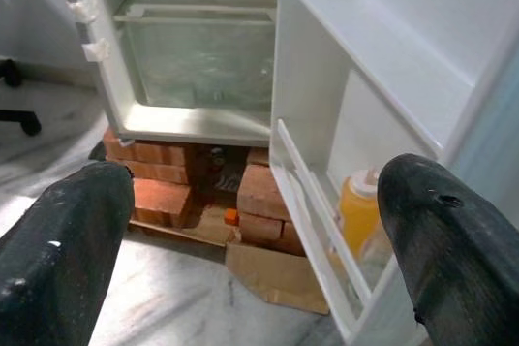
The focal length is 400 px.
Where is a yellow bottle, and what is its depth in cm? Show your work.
Pixel: (359, 217)
Edge pixels: (357, 172), (360, 248)
Size in pixels = sqrt((360 - 357)^2 + (248 - 172)^2) = 76 px
True size: about 9.2 cm
Distance = focal length * true size / size in pixels = 400 * 9.2 / 76 = 48.4 cm
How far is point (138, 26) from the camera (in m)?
0.757
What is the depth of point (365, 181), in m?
0.475
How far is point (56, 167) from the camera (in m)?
1.072
